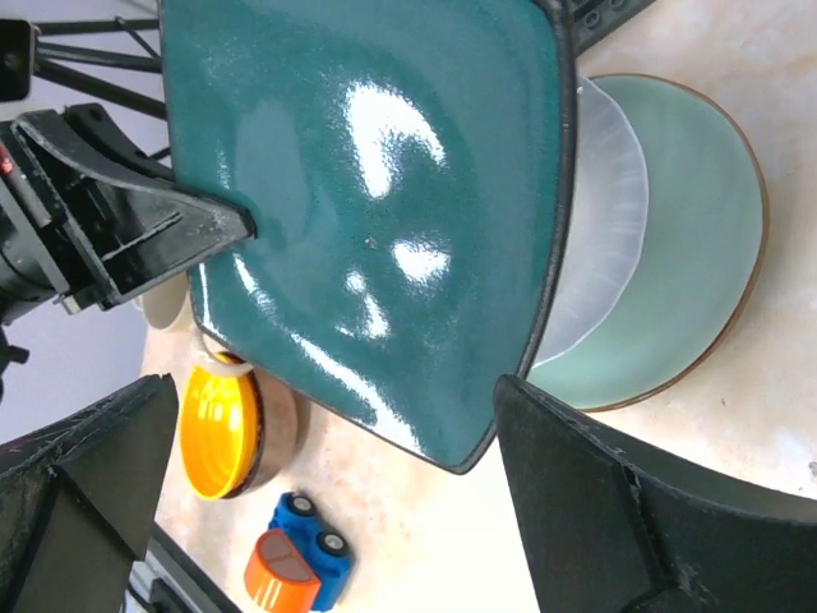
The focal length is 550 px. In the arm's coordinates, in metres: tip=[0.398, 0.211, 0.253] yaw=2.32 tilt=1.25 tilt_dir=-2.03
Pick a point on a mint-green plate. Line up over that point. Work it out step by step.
Mint-green plate: at (673, 316)
Spot straight below the gripper: (480, 398)
Gap right in the image ≈ 0.027 m
Gap up in the image ≈ 0.048 m
Image right, in the arm's axes = (cos(yaw), sin(yaw)) = (cos(2.32), sin(2.32)) = (-0.681, 0.732)
Image up, in the arm's axes = (-sin(yaw), cos(yaw)) = (-0.732, -0.681)
Move = gap right × image right + gap up × image up = 0.027 × (-0.681, 0.732) + 0.048 × (-0.732, -0.681) = (-0.054, -0.013) m
New position = tip + move = (0.398, 0.211) + (-0.054, -0.013) = (0.344, 0.198) m
Distance to move = √((-0.054)² + (-0.013)²) = 0.056 m
Lined up already (within 0.02 m)? 0.056 ≥ 0.02, so no
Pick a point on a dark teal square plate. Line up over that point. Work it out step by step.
Dark teal square plate: at (377, 114)
Spot straight below the gripper: (480, 398)
Gap right in the image ≈ -0.003 m
Gap up in the image ≈ 0.095 m
Image right, in the arm's axes = (cos(yaw), sin(yaw)) = (cos(2.32), sin(2.32)) = (-0.681, 0.732)
Image up, in the arm's axes = (-sin(yaw), cos(yaw)) = (-0.732, -0.681)
Move = gap right × image right + gap up × image up = -0.003 × (-0.681, 0.732) + 0.095 × (-0.732, -0.681) = (-0.067, -0.067) m
New position = tip + move = (0.398, 0.211) + (-0.067, -0.067) = (0.331, 0.144) m
Distance to move = √((-0.067)² + (-0.067)²) = 0.095 m
Lined up already (within 0.02 m)? 0.095 ≥ 0.02, so no
